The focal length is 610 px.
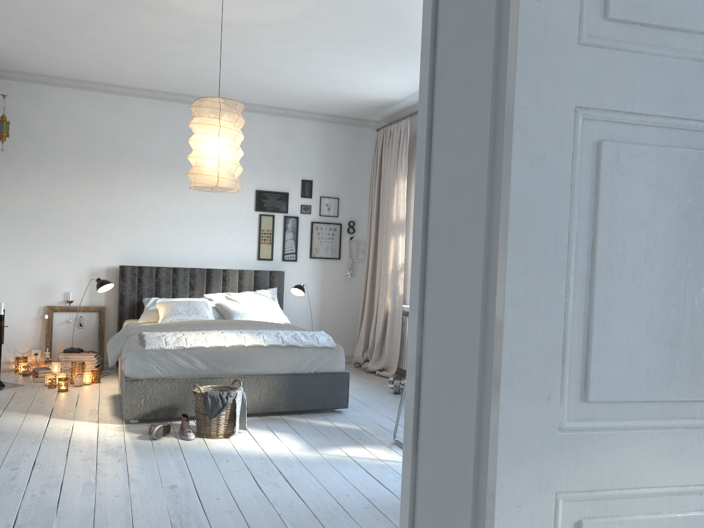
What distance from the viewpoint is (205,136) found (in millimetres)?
3594

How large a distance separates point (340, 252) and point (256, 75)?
7.49 feet

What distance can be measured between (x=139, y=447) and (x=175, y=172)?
3.42 metres

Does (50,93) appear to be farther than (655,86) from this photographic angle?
Yes

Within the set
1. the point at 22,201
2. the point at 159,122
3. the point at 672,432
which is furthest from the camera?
the point at 159,122

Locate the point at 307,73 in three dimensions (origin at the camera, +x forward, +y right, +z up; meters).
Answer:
(5.35, -0.39, 1.77)

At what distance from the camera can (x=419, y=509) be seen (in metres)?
1.38

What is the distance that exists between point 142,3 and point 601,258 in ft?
12.6

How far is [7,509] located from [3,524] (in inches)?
6.5

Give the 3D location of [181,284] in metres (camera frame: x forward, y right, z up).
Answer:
(6.23, -1.74, -0.10)

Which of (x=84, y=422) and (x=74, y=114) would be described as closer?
(x=84, y=422)

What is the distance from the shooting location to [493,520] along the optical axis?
1.11 meters

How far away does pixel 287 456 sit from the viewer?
364cm

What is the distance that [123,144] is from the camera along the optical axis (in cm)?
612

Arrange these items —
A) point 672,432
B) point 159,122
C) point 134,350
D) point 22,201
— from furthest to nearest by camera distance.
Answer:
point 159,122
point 22,201
point 134,350
point 672,432

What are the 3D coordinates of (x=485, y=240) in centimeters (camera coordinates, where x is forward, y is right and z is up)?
(118, 26, 7)

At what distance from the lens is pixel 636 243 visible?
116 cm

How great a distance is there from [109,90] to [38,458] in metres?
3.90

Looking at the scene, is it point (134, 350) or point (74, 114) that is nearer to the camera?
point (134, 350)

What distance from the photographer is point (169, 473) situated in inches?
130

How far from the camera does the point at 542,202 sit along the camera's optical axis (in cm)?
111

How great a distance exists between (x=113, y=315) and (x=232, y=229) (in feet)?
4.91

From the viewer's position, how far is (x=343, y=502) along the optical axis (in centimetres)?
299
